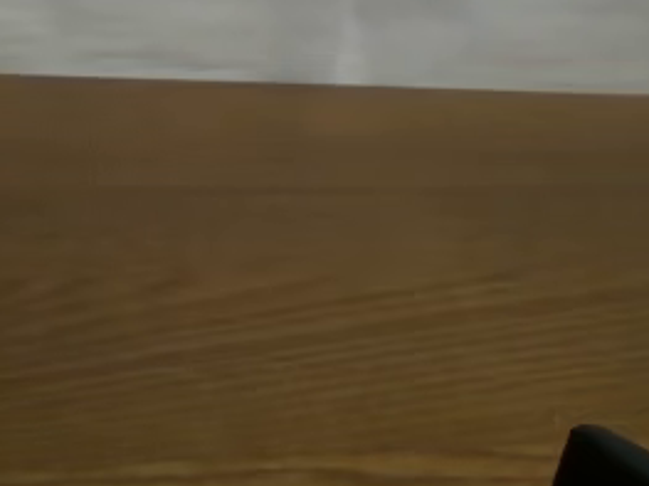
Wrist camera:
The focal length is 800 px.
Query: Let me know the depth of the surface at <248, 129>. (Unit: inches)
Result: It's 22.8 in away.
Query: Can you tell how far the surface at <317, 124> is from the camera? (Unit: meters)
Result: Around 0.604 m.
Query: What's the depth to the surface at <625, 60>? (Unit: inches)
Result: I'd estimate 29.9 in.
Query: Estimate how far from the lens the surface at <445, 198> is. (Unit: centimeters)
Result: Its depth is about 54.7 cm.
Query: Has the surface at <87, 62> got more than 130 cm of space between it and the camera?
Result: no
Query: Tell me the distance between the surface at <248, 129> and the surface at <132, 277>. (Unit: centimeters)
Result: My estimate is 20.4 cm.
